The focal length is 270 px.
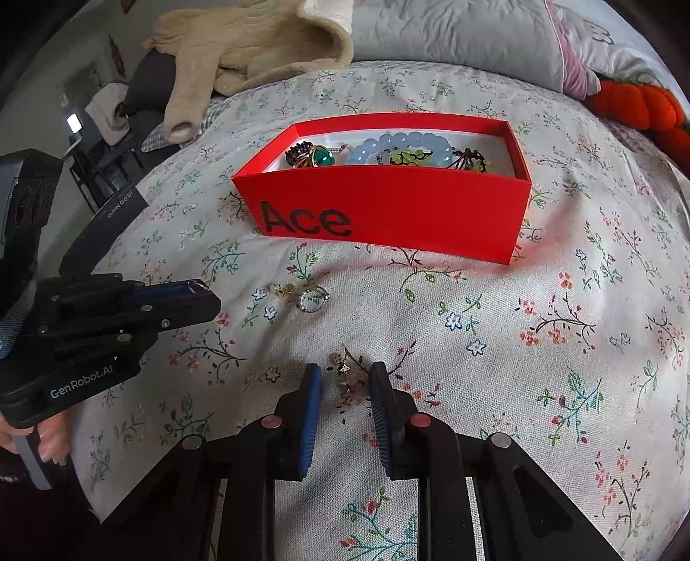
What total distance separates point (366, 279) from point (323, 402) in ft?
0.225

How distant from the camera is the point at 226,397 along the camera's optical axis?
13.0cm

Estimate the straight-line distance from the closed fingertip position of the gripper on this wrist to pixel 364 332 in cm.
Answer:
2.4

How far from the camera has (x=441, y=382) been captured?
0.369 ft

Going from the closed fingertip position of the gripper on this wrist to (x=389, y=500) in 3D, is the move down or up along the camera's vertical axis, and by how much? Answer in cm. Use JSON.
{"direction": "down", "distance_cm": 4.2}

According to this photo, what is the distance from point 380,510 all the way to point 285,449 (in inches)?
2.00

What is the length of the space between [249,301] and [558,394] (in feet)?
0.617

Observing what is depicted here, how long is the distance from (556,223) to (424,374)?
0.153 m

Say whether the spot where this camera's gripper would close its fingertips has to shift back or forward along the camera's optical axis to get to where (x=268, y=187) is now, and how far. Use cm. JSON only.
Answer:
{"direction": "forward", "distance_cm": 2.2}

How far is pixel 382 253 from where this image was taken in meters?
0.156

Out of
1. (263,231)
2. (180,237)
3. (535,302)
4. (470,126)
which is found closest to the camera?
(535,302)

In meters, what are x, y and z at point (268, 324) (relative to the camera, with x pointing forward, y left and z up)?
(0.154, 0.047, -0.012)

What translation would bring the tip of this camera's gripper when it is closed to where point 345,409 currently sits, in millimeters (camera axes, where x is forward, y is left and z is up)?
(-17, 1, -11)

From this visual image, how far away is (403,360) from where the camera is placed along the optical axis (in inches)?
4.83

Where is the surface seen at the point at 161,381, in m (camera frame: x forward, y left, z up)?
(0.139, 0.122, -0.051)

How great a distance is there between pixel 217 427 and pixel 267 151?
0.192 meters

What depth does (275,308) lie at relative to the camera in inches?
6.25

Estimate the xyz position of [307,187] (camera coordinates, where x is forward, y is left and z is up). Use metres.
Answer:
(0.142, 0.022, 0.067)

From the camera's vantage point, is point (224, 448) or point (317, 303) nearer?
point (224, 448)

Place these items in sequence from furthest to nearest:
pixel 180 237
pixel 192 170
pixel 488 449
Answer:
pixel 192 170
pixel 180 237
pixel 488 449

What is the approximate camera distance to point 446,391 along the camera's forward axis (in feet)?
0.359

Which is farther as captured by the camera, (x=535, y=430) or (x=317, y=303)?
(x=317, y=303)

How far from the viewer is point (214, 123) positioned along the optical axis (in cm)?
50.8

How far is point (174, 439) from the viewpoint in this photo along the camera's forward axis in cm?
11.6

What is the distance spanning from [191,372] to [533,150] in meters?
0.402

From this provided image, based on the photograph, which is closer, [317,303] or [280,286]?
[317,303]

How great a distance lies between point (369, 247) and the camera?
0.525 ft
